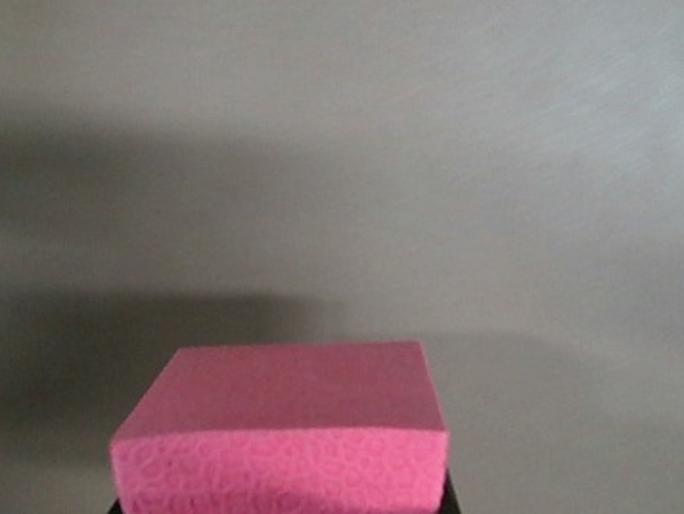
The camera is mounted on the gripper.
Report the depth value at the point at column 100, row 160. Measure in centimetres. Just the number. 24.8
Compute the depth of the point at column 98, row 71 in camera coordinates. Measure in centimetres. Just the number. 24.3
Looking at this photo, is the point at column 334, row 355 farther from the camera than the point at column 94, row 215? nope
